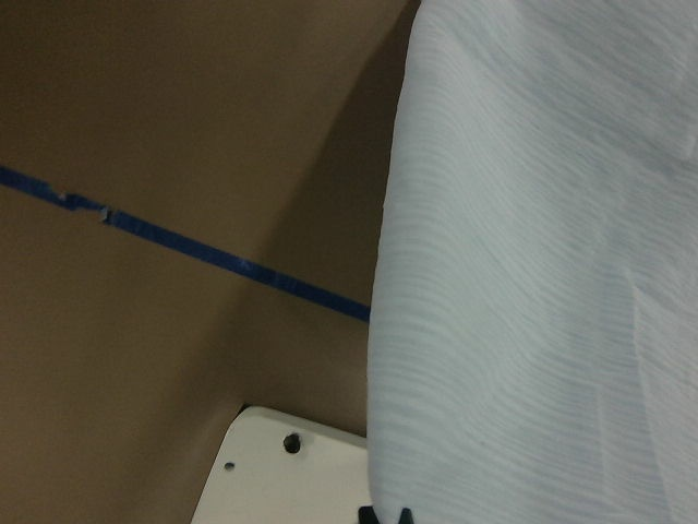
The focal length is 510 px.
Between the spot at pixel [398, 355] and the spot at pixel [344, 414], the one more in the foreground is the spot at pixel [398, 355].
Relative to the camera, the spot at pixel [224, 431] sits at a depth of 0.304 m.
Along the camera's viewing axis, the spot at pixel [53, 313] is 0.282 m out.
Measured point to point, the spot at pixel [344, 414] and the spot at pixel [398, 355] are 0.113 m apart.
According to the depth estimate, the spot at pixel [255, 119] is 0.284 m from the camera.
